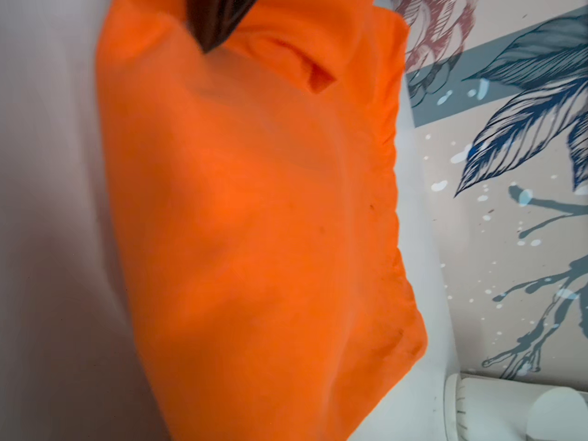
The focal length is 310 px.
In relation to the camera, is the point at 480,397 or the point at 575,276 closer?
the point at 480,397

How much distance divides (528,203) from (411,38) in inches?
13.21

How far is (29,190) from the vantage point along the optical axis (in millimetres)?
70

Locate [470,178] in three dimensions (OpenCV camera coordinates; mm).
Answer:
(313, -70, 634)

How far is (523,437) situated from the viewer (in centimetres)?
51.2

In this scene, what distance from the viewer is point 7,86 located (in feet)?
0.223

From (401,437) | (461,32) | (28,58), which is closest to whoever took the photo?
(28,58)

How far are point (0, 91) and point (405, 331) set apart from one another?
1.000ft

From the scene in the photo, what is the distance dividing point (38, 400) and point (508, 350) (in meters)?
0.890

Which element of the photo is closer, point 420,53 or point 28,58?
point 28,58

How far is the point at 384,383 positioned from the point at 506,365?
68.6 cm

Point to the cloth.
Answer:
(247, 244)

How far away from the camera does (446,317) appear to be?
28.03 inches

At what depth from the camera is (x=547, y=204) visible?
0.616 m

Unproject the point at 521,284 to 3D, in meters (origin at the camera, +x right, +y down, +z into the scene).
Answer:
(0.433, 0.118, 0.689)

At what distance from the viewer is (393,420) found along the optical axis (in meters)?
0.348

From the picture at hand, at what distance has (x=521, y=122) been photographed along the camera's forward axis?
57.6 centimetres

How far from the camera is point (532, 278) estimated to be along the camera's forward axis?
0.676m
